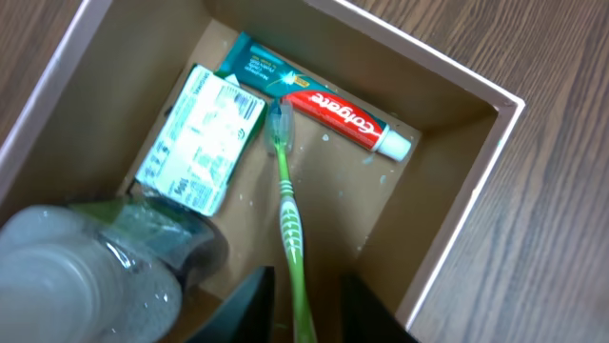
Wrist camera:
> How far is the white cap seen at (394, 147) laterally from where the fingertips are? Use centimeters.
6.3 centimeters right.
> Do I correct left or right to get aligned with the toothpaste seen at (261, 70)?
Left, no doubt.
> I need to center on the green toothbrush. Shift left or right?
Left.
> How far back from the lens is the green toothbrush? Use centimeters.
Roughly 20.9 centimeters from the viewpoint.
